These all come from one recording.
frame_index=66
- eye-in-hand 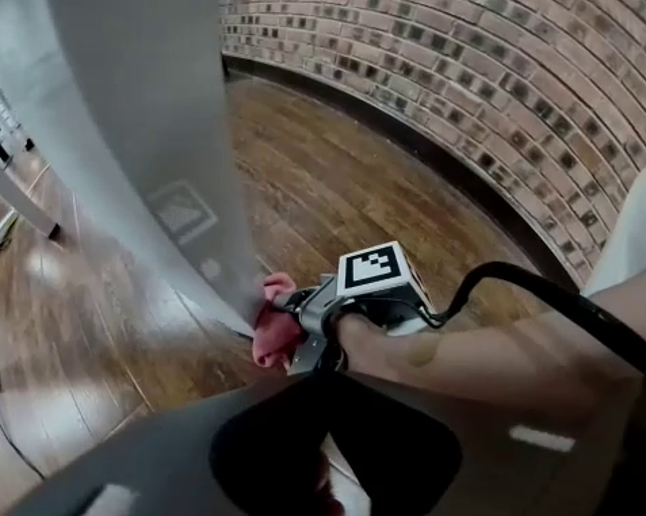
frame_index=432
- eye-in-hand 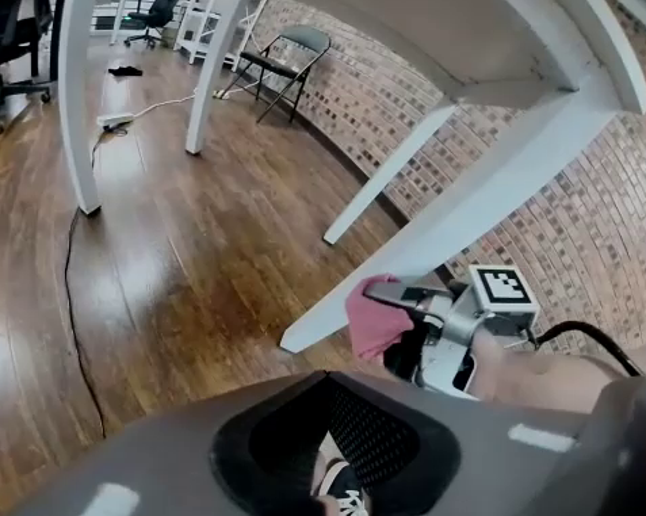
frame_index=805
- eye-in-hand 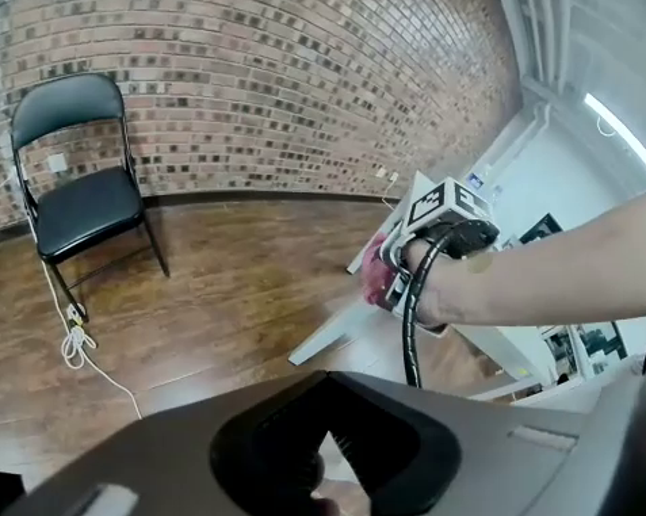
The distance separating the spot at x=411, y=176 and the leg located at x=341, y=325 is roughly 230.6cm.
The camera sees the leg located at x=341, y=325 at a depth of 55.7cm.
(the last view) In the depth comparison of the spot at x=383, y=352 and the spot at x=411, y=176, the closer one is the spot at x=383, y=352.
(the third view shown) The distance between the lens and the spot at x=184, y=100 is 72.9cm.
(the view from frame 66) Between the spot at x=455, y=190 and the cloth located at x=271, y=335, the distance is 73.9cm.
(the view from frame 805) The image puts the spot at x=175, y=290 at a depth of 82.3cm.
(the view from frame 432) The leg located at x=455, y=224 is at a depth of 20.4cm.
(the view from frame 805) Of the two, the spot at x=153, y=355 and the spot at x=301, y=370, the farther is the spot at x=301, y=370.
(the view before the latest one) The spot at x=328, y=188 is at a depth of 120.1cm.
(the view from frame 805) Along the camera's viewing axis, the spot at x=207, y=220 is 115.9cm out.
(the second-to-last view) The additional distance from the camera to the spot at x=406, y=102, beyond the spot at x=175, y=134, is 33.3cm.
